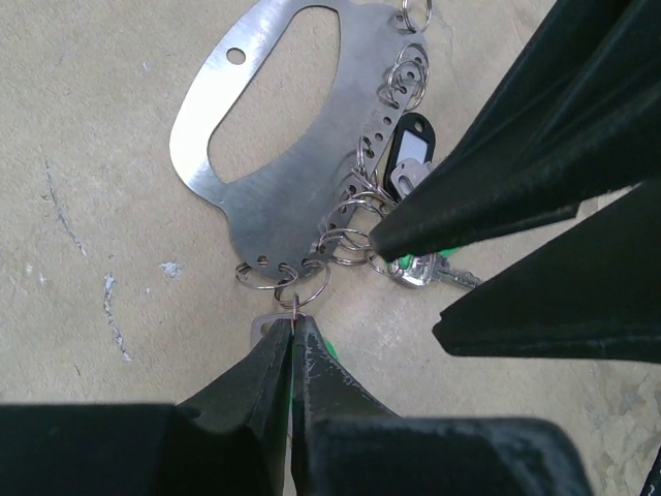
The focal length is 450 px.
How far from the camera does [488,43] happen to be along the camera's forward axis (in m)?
0.240

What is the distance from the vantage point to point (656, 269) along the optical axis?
0.086 m

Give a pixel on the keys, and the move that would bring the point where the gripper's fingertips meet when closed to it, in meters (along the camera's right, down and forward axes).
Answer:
(438, 273), offset (0.059, -0.015, 0.048)

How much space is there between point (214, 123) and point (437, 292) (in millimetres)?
118

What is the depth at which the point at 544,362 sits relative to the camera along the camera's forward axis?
0.210 metres

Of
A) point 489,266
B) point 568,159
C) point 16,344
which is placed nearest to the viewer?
point 568,159

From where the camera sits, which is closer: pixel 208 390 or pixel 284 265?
pixel 208 390

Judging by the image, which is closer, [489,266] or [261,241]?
[261,241]

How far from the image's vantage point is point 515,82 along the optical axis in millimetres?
96

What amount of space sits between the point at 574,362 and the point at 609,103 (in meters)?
0.180

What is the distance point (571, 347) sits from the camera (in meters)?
0.087

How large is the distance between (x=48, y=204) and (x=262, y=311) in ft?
0.273

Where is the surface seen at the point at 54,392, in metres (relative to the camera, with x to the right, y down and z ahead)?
(-0.088, 0.046, 0.138)

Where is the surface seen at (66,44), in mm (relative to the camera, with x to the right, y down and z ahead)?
(-99, -76, 162)

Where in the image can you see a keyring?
(277, 207)

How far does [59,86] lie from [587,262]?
177 millimetres

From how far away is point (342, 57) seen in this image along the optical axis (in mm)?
204

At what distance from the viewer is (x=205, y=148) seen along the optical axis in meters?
0.172

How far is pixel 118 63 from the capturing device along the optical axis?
167 millimetres
